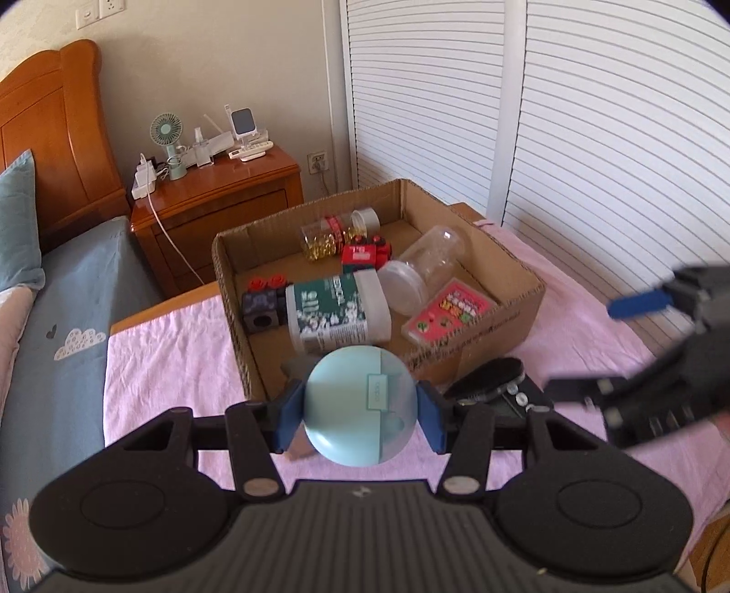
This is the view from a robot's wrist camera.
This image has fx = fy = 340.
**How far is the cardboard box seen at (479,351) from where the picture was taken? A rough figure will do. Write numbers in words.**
Twenty-seven centimetres

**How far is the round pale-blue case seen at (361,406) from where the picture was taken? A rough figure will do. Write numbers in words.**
Thirteen centimetres

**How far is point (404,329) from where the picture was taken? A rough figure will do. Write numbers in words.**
Thirty-one centimetres

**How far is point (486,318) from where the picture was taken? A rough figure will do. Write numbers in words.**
Twenty-four centimetres

